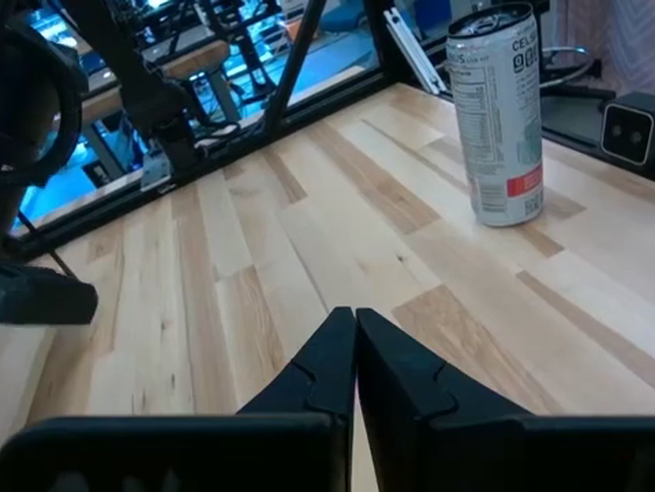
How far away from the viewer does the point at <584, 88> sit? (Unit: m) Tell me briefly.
Looks like 1.936m.
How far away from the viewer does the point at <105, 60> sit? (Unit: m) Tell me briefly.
Looks like 0.541m.
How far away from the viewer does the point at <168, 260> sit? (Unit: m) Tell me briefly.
Looks like 0.499m.
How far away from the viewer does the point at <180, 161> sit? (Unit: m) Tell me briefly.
Looks like 0.664m.
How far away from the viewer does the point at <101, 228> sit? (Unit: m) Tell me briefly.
Looks like 0.634m.
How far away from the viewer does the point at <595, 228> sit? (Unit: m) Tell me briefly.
Looks like 0.333m.
